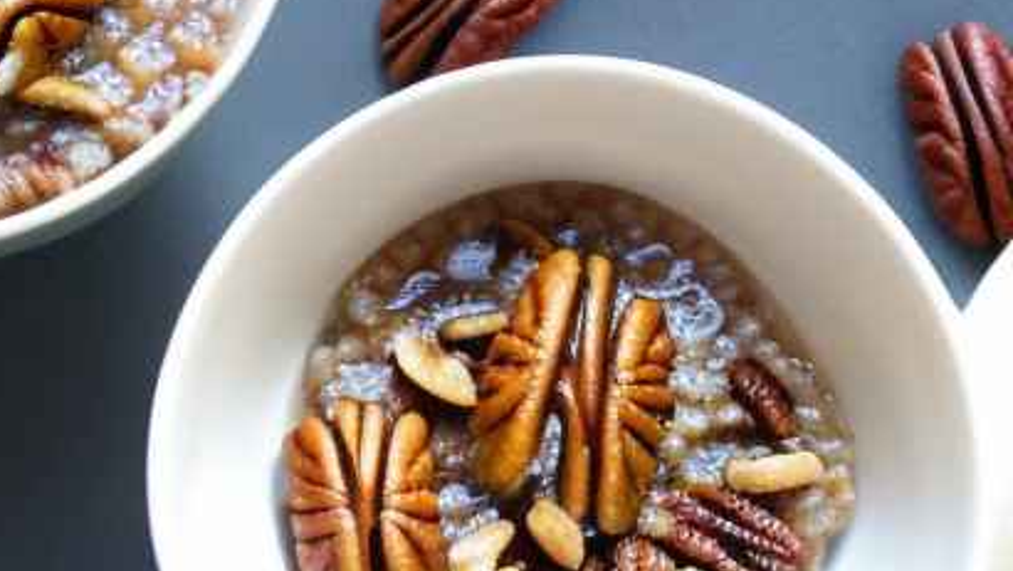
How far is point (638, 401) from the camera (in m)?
0.442
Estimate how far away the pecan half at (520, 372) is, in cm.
44.2
